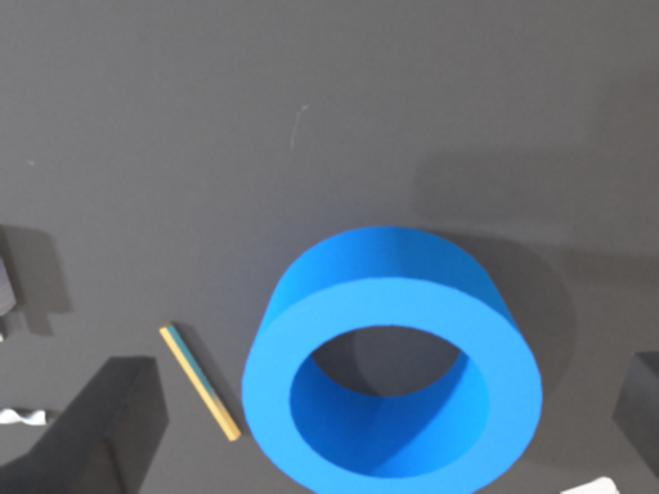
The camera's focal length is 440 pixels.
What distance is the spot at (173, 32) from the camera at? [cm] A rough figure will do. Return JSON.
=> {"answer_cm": 17}
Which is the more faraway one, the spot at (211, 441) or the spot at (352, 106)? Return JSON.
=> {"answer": "spot at (211, 441)"}
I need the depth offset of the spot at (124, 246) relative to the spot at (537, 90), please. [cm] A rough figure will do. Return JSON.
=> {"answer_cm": 4}
